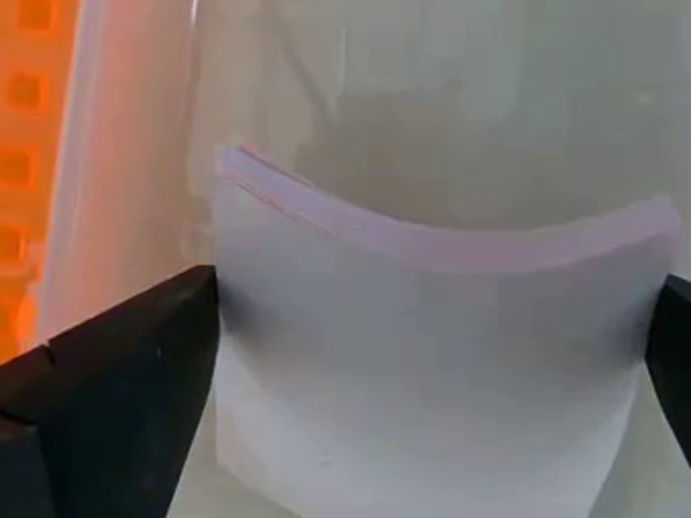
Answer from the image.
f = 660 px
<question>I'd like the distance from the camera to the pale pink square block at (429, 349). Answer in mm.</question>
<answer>98</answer>
